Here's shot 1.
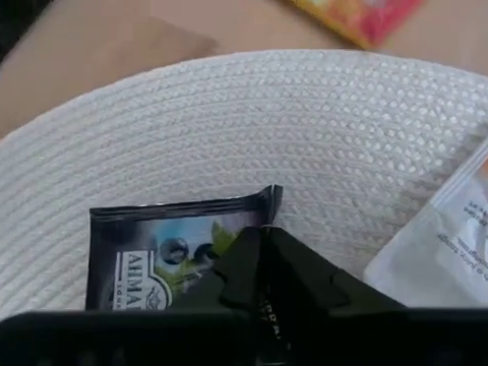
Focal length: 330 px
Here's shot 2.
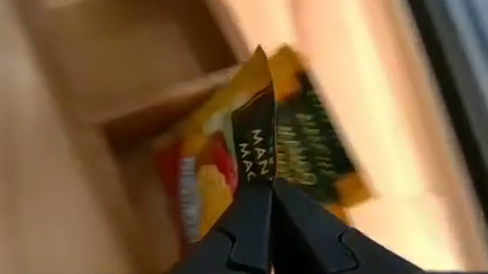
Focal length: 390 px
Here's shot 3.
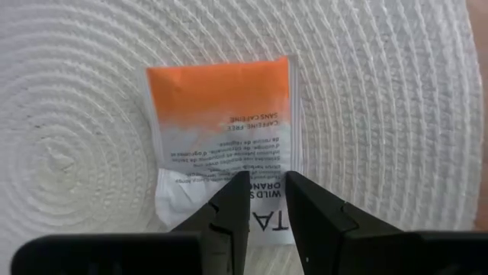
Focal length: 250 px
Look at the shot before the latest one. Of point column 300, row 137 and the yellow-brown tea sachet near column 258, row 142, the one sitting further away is point column 300, row 137.
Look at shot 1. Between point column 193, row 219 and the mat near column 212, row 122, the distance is 0.036 metres.
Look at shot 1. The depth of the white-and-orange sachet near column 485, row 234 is 0.099 metres.
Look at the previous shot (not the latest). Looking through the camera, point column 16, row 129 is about 0.170 metres away.
